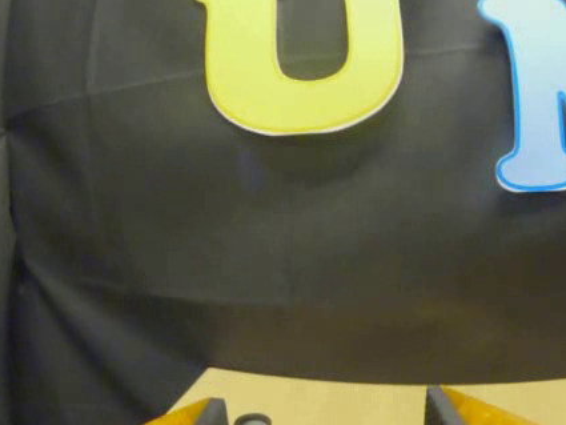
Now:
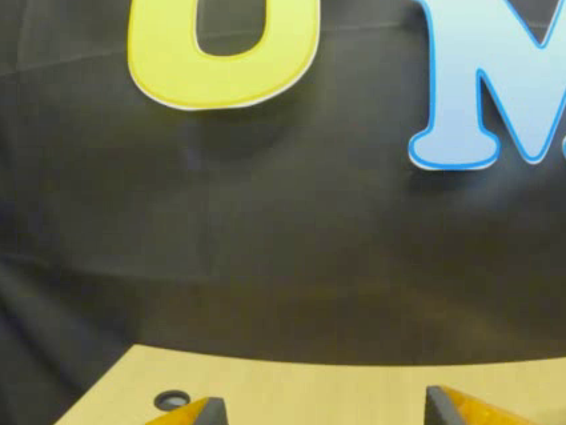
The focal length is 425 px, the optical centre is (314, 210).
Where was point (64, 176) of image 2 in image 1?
[140, 200]
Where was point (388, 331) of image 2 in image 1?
[472, 352]
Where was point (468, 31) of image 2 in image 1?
[546, 53]
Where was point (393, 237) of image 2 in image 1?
[480, 259]
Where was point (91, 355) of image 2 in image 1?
[164, 378]
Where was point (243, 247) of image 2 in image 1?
[329, 271]
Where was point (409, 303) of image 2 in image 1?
[494, 324]
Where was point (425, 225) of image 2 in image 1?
[511, 247]
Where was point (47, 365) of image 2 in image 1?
[115, 388]
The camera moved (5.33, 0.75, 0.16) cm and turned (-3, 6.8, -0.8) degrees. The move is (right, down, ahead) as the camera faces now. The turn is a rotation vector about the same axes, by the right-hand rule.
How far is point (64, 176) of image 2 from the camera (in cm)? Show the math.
Same point in image 1: (140, 200)
Lens distortion: too large to triangulate
Estimated depth ≈ 62.7 cm
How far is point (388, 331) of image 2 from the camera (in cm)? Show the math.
Same point in image 1: (472, 352)
Lens distortion: too large to triangulate
Estimated depth ≈ 62.2 cm
